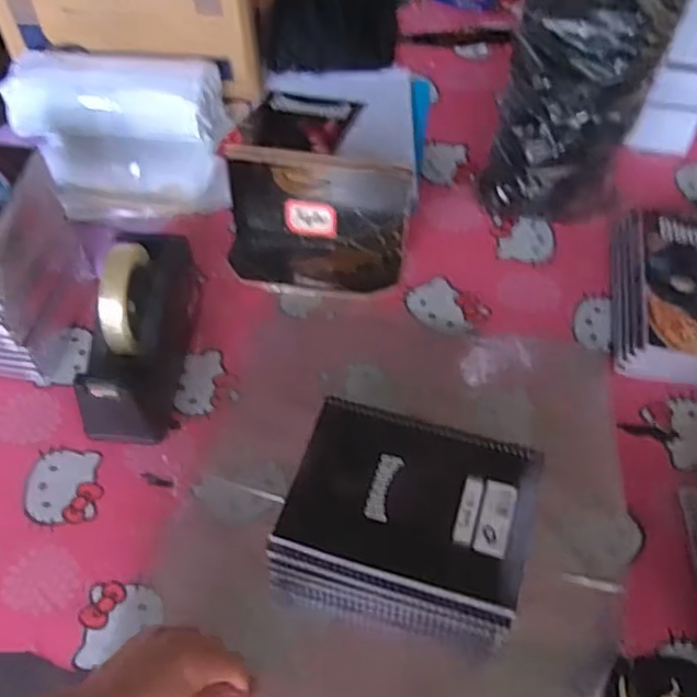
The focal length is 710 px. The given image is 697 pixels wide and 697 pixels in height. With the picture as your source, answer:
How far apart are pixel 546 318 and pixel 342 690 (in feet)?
1.46

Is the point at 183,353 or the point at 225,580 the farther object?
the point at 183,353

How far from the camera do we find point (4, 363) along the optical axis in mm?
710

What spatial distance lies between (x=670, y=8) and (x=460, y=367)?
0.37 m

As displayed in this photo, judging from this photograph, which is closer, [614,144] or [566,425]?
[566,425]

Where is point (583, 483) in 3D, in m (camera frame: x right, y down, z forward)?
(0.218, 0.130, 0.670)

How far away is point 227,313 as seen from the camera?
797mm

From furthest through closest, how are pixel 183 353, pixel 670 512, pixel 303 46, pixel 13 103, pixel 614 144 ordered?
pixel 303 46 → pixel 13 103 → pixel 614 144 → pixel 183 353 → pixel 670 512

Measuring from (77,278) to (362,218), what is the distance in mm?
321

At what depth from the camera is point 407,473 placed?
0.60 m

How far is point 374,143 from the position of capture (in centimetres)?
95.6

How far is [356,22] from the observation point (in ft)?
3.60

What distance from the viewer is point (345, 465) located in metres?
0.60

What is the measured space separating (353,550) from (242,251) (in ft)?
1.35

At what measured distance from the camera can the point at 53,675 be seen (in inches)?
22.08

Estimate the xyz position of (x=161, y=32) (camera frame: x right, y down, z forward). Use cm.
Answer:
(-24.8, -40.9, 96.9)

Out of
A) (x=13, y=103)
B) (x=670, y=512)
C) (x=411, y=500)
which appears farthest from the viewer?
(x=13, y=103)

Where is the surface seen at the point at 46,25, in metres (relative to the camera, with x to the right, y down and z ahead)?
(-0.409, -0.429, 0.986)

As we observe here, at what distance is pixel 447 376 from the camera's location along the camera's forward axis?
2.456ft

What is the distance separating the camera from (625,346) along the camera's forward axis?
2.404 feet

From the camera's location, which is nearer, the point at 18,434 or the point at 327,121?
the point at 18,434

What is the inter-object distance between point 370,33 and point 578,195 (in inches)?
17.01

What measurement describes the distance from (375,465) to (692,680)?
300 mm
